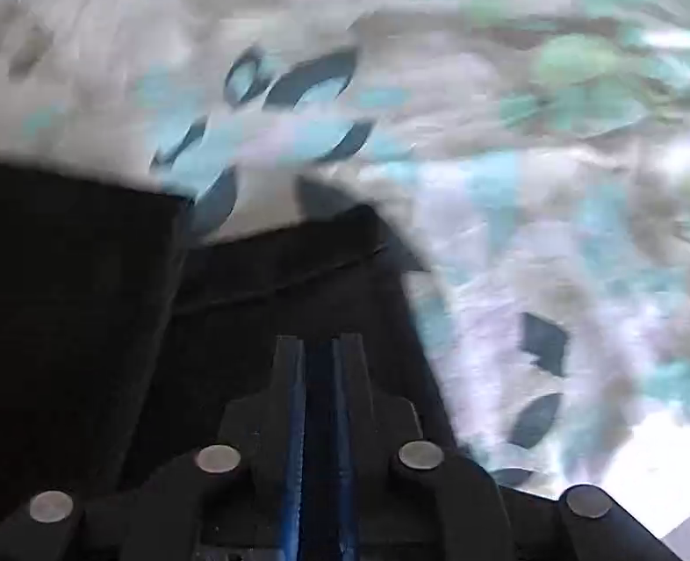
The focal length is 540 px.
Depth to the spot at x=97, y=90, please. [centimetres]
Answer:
22.8 cm
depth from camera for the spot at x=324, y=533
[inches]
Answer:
5.7 in
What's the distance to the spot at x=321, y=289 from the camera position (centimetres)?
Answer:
17.9 cm
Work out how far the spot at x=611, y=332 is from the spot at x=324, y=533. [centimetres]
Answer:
12.8 cm
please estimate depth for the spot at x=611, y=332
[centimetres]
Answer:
19.1 cm
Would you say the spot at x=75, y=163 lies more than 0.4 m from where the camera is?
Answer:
nope
